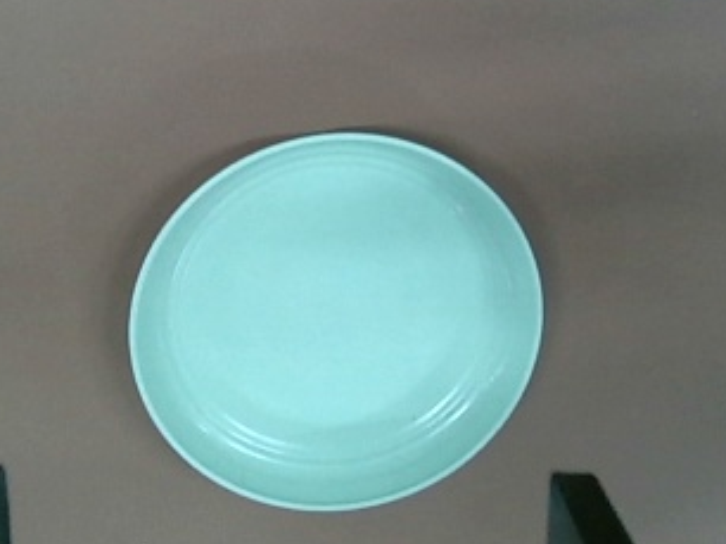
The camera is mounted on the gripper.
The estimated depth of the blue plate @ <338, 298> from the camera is 45.7cm.
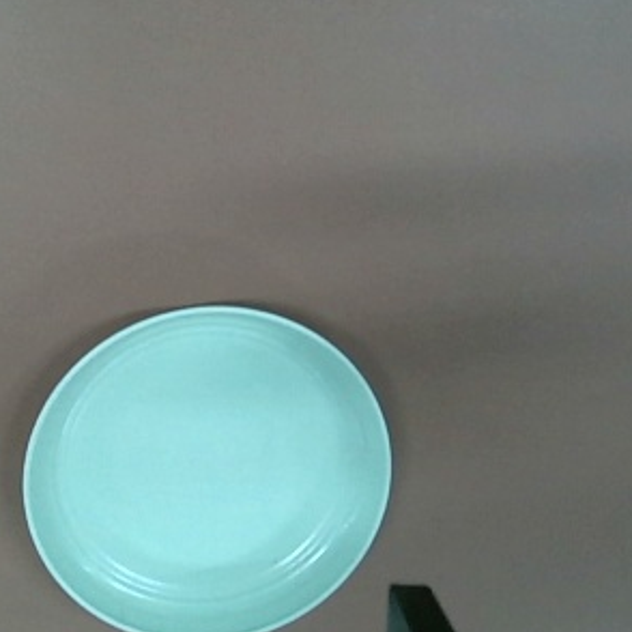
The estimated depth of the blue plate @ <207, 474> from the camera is 46.8cm.
